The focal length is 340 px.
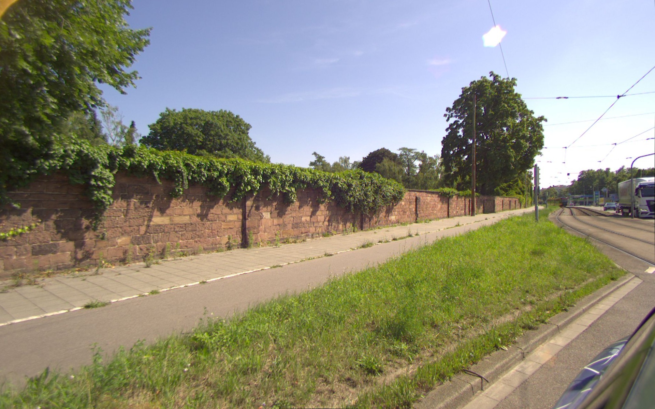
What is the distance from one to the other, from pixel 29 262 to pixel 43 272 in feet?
1.99

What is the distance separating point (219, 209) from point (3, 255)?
4471mm

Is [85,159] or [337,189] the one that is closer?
[85,159]

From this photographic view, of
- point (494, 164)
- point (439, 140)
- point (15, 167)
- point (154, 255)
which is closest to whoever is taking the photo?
point (15, 167)

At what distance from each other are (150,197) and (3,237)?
2619mm

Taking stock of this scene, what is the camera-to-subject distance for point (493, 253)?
326 inches

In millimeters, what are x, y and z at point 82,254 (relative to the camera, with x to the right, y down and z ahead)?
(-4802, 1043, 6757)

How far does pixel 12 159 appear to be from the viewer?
222 inches

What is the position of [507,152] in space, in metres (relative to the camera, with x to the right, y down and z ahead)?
(19.81, -4.94, 36.41)

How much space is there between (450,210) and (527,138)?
19.1m

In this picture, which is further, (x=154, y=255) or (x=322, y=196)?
(x=322, y=196)

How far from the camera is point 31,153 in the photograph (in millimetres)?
5779

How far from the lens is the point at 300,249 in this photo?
31.8 ft

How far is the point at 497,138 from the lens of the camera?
36967 mm

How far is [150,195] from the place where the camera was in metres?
7.88

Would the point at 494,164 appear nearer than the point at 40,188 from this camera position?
No

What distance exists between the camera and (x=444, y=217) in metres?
26.0

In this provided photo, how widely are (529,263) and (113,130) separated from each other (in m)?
59.6

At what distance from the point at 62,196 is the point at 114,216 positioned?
106cm

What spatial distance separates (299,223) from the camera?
12215mm

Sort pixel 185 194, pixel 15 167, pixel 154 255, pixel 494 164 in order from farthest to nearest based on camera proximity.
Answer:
pixel 494 164, pixel 185 194, pixel 154 255, pixel 15 167

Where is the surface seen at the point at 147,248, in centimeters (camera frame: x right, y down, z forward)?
(-405, 106, 781)

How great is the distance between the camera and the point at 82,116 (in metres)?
54.5
